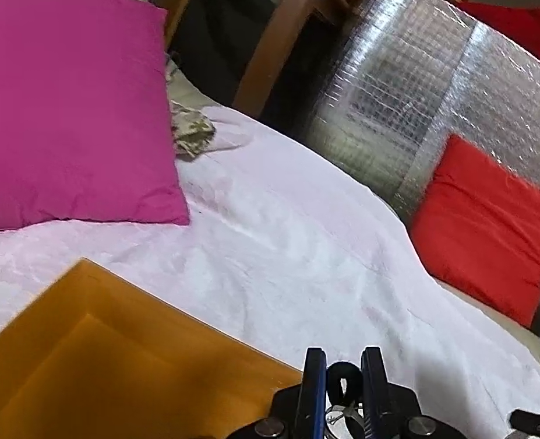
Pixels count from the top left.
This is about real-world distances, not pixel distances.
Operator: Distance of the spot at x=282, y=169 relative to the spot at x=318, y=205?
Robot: 0.09 meters
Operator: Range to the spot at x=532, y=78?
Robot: 0.71 meters
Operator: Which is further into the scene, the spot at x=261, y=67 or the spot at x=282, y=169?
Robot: the spot at x=261, y=67
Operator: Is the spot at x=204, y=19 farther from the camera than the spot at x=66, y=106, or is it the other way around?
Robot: the spot at x=204, y=19
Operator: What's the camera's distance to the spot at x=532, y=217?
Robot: 0.74 meters
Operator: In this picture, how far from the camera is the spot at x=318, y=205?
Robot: 0.58 meters
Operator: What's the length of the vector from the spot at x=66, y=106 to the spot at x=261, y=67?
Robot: 0.57 meters
